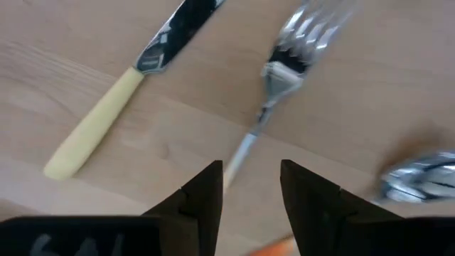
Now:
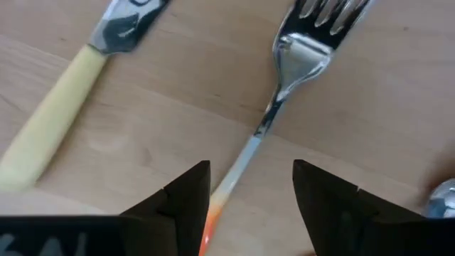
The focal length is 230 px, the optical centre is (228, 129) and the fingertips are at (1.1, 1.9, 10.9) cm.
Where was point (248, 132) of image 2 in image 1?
[244, 131]
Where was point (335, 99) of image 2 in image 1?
[308, 108]
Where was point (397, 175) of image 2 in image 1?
[355, 164]
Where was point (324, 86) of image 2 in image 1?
[300, 98]
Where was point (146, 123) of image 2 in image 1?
[168, 124]
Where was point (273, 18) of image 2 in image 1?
[262, 49]
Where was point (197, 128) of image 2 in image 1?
[207, 128]
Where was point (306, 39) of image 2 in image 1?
[284, 66]
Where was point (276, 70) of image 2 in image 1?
[264, 87]
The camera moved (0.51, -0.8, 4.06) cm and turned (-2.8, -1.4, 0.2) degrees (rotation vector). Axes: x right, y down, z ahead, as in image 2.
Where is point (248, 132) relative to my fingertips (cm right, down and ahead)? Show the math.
Match in image 1: (244, 131)
Lens distortion: small
Without the rotation = (244, 131) rotated by (2.8, 1.4, -0.2) degrees = (250, 120)
Parallax in y = 120 - 132 = -12 px
Pixels from centre = 120 - 129 = -9 px
Depth = (focal length × move down - pixels from centre × move ahead) / parallax = (230 × (-0.8) - (-9) × 4.06) / (-12) = (-184 - (-36.54)) / (-12) = -147.46 / (-12) = 12.3 cm
Right of the camera = (x - centre x) × depth / focal length = (248 - 228) × 12.3 / 230 = 1.1 cm
Down from the camera = (y - centre y) × depth / focal length = (132 - 129) × 12.3 / 230 = 0.2 cm
From the fingertips = (right, down, depth) - fingertips = (1.1, 0.2, 12.3) - (1.1, 1.9, 10.9) = (0.0, -1.7, 1.4) cm
Between the fingers? no
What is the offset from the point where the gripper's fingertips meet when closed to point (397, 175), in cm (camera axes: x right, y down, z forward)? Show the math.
Match in image 1: (355, 164)
Lens distortion: small
Without the rotation = (355, 164) rotated by (2.8, 1.4, -0.2) degrees = (362, 153)
Parallax in x = 362 - 397 = -35 px
Pixels from centre = 362 - 228 = 134 px
Depth = (focal length × move right - pixels from centre × move ahead) / parallax = (230 × 0.51 - 134 × 4.06) / (-35) = (117.3 - 544.04) / (-35) = -426.74 / (-35) = 12.2 cm
Right of the camera = (x - centre x) × depth / focal length = (397 - 228) × 12.2 / 230 = 9.0 cm
Down from the camera = (y - centre y) × depth / focal length = (175 - 129) × 12.2 / 230 = 2.4 cm
From the fingertips = (right, down, depth) - fingertips = (9.0, 2.4, 12.2) - (1.1, 1.9, 10.9) = (7.9, 0.5, 1.3) cm
Between the fingers? no
